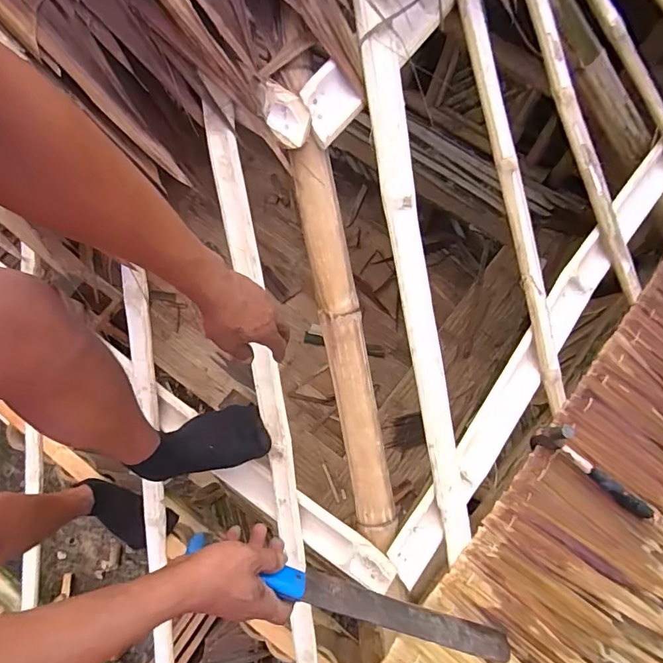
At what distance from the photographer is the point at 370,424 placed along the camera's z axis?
0.686m

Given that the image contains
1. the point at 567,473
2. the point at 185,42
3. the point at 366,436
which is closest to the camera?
the point at 185,42

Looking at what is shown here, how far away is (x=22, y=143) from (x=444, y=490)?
2.188ft

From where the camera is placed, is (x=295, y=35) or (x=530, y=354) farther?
(x=530, y=354)

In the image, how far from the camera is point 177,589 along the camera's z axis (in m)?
0.375

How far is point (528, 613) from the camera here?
2.406 ft

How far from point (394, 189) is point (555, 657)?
2.523ft

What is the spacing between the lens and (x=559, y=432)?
744 mm

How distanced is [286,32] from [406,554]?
2.471 feet

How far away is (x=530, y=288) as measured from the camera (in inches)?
30.55

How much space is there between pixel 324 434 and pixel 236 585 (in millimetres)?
2416

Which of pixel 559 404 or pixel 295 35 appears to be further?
pixel 559 404

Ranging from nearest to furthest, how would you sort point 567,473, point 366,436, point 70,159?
point 70,159
point 366,436
point 567,473

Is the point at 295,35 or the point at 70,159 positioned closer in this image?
the point at 70,159

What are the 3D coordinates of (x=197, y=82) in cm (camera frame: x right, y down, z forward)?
(-16.9, -30.9, 60.9)

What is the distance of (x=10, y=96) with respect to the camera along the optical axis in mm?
255

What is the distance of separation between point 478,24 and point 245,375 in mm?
2457

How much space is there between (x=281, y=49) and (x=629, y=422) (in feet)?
2.706

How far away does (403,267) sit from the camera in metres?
0.669

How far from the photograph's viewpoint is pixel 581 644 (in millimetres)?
749

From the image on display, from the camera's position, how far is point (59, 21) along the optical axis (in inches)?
20.40

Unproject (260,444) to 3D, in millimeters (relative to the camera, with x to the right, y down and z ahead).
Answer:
(-107, 172, 694)

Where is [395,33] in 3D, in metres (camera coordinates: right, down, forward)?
(0.082, -0.380, 0.634)
